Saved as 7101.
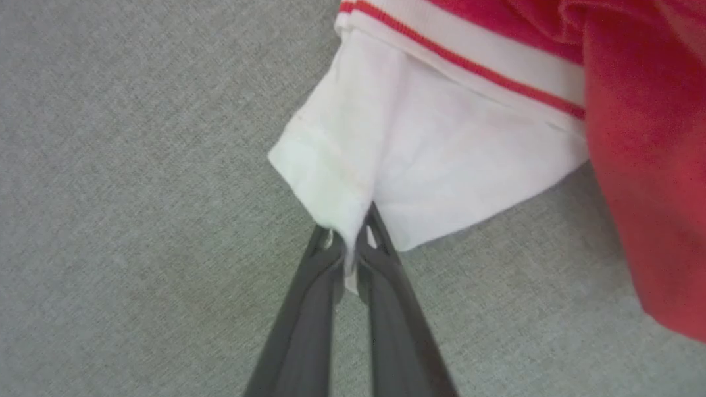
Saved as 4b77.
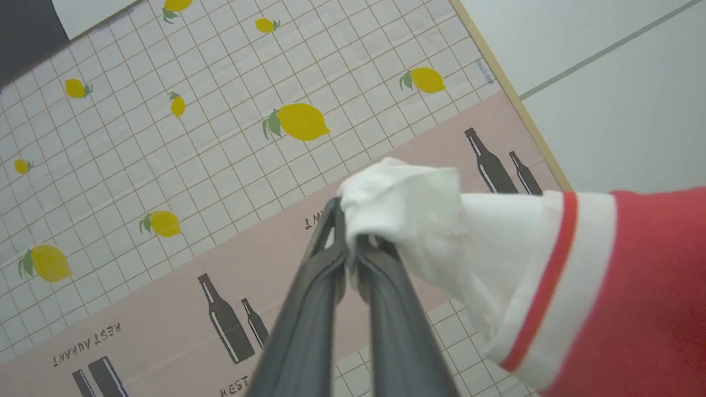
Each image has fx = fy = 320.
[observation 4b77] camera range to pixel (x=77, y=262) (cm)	62.9
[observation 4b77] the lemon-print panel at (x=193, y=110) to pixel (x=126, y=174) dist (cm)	19.3
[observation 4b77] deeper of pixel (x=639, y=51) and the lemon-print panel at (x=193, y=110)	pixel (x=639, y=51)
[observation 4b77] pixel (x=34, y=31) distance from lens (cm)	61.5
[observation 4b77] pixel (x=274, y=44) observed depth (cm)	64.7
